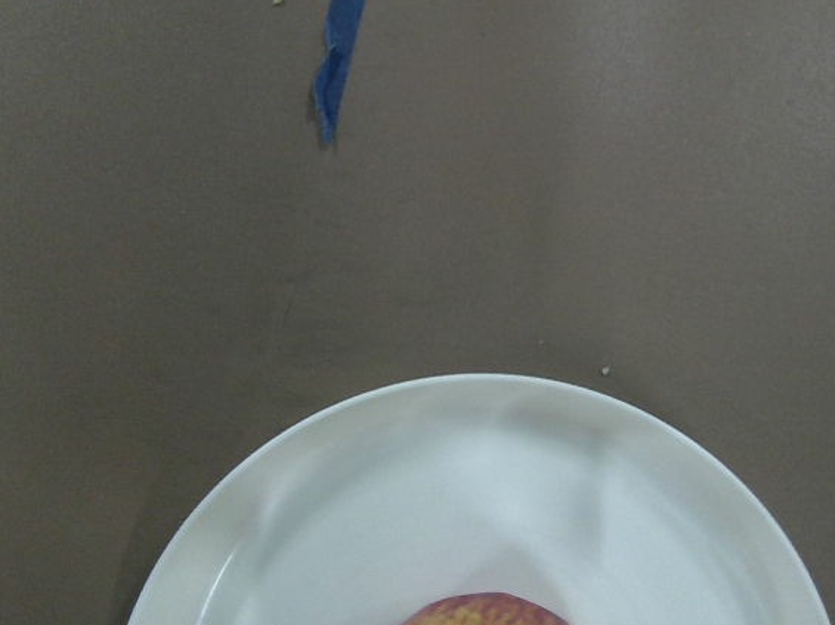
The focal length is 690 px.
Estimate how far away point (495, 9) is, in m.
0.20
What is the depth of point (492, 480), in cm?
18.7
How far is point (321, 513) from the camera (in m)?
0.18
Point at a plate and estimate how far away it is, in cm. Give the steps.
Pixel: (442, 473)
Edges: (176, 534), (784, 534)
Apparent span = 784 - 176 = 608 px
Actual span: about 15.3 cm
Distance from the camera = focal length * actual span / apparent span = 690 * 15.3 / 608 = 17.4 cm
